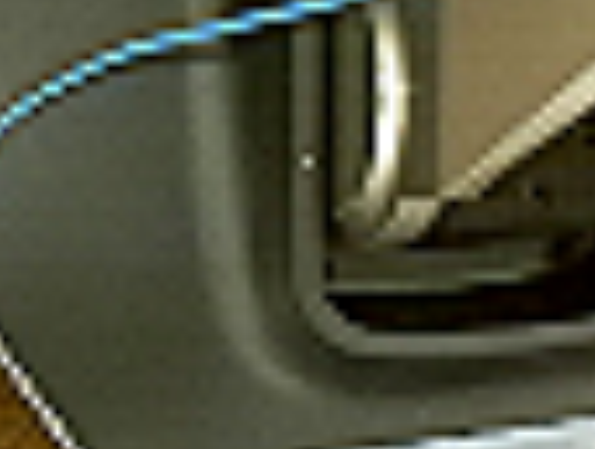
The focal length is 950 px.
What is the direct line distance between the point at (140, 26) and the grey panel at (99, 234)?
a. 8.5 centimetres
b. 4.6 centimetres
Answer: a
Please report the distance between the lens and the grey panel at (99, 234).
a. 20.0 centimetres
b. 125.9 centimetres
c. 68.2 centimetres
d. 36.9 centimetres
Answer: d
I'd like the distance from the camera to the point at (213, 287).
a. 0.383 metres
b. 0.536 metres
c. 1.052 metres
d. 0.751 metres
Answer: a
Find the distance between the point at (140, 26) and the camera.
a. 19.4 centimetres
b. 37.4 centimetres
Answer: b
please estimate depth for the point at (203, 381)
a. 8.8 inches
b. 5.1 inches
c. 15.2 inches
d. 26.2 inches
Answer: c
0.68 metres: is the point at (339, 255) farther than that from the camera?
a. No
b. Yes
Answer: a
